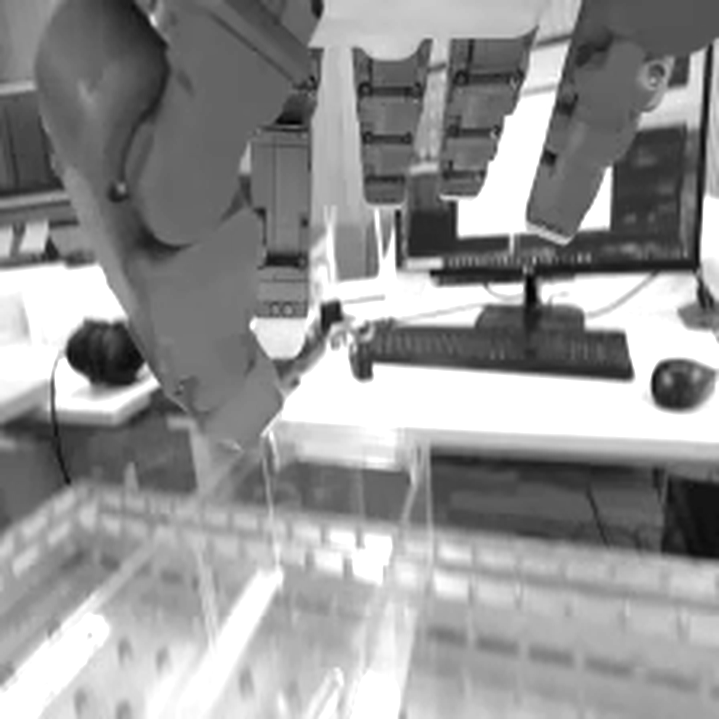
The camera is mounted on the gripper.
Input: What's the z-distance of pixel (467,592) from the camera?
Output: In camera coordinates, pixel (467,592) has a depth of 239 millimeters.
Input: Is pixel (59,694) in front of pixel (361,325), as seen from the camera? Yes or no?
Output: Yes
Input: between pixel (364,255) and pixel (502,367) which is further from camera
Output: Of pixel (364,255) and pixel (502,367), the more remote from the camera is pixel (364,255).
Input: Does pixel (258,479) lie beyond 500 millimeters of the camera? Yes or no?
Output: No
